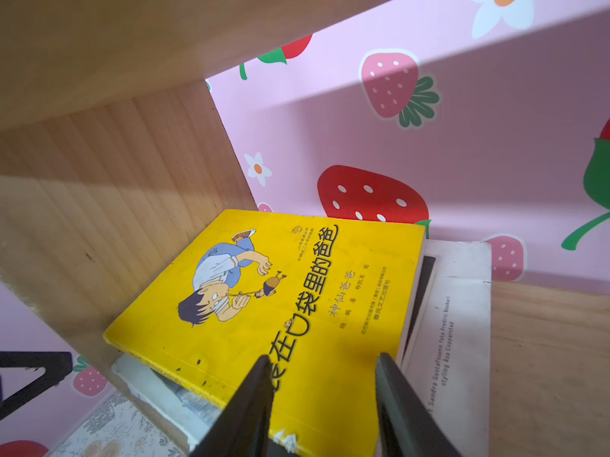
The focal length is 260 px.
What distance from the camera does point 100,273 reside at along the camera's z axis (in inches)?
8.15

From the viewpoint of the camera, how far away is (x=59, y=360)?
0.716 feet

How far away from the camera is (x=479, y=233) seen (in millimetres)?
307

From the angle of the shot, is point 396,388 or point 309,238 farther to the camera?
point 309,238

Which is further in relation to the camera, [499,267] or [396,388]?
[499,267]

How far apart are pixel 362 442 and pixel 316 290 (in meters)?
0.08

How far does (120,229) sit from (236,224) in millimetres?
90

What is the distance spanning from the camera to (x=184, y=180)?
250mm

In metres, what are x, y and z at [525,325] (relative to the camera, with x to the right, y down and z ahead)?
(0.154, 0.064, 0.169)

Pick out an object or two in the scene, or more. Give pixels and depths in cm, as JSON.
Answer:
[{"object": "yellow book", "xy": [280, 301], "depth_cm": 17.2}]

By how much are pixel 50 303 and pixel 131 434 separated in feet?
1.30

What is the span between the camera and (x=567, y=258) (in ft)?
0.86

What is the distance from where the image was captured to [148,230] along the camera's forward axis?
0.23 meters

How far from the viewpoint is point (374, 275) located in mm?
162

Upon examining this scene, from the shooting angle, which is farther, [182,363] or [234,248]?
[234,248]

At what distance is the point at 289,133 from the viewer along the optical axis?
40.0cm

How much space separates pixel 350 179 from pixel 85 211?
29.5 cm

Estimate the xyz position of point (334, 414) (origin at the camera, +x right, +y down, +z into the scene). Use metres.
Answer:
(0.014, 0.077, 0.115)
